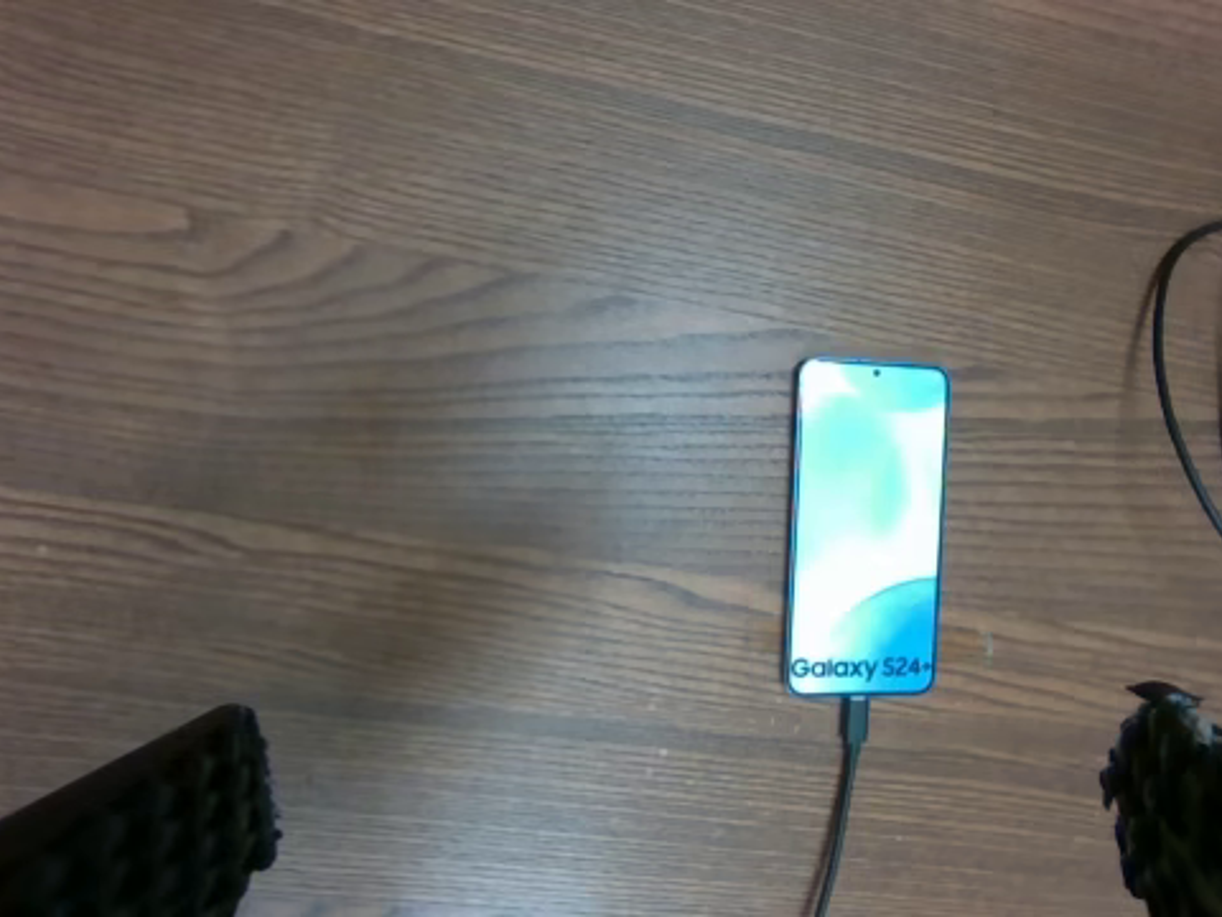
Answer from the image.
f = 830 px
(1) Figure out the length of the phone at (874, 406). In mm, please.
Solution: 155 millimeters
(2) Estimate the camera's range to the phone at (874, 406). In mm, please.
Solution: 386 millimeters
